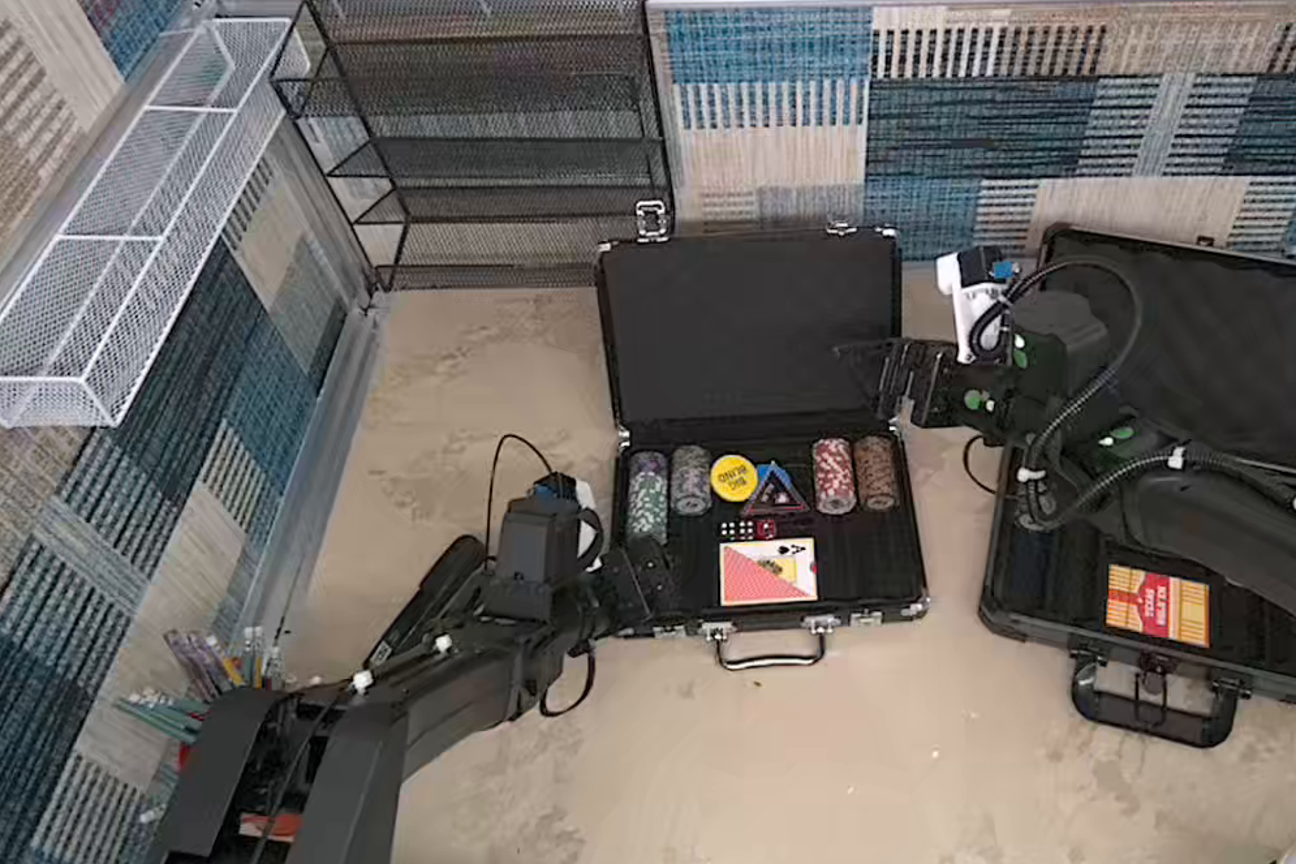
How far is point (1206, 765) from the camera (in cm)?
86.0
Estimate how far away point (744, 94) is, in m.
1.083
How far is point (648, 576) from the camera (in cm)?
85.3
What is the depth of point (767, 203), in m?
1.200
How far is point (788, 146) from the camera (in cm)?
113.9
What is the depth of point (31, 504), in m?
0.735
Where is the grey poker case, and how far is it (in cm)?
(1161, 619), 90.4 cm
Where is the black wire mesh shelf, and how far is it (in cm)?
(479, 130), 111.6 cm
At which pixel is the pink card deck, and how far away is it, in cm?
(753, 572), 94.5 cm
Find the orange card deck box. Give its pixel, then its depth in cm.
(1159, 605), 91.5 cm
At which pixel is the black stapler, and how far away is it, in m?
(444, 587), 0.902 m
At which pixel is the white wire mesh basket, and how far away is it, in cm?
(69, 345), 71.3 cm
